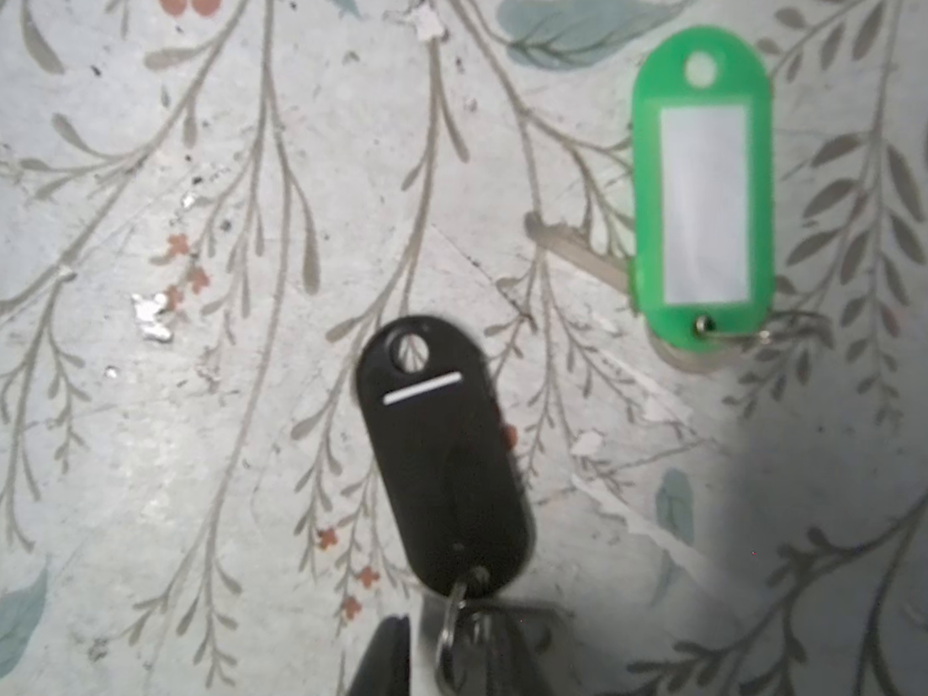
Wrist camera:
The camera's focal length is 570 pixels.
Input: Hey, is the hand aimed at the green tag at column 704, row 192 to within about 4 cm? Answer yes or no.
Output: No
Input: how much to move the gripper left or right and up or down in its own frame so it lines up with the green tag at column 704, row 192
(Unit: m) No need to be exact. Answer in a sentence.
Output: The alignment correction needed for the green tag at column 704, row 192 in the tool frame is 0.04 m right and 0.06 m up.
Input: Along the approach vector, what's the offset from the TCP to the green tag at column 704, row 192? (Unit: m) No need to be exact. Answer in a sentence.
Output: Only counting the approach direction, the green tag at column 704, row 192 is forward of the fingertip plane by 0.03 m.
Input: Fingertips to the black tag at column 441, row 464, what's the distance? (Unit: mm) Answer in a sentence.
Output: The gap between the jaw tips and the black tag at column 441, row 464 is about 28 mm.
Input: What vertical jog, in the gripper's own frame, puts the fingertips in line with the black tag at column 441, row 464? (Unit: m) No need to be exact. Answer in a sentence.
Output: The up/down offset of the black tag at column 441, row 464 from the tool axis, in the tool frame, is 0.02 m up.
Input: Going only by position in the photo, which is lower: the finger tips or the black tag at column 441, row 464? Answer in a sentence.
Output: The finger tips are lower in the photo.
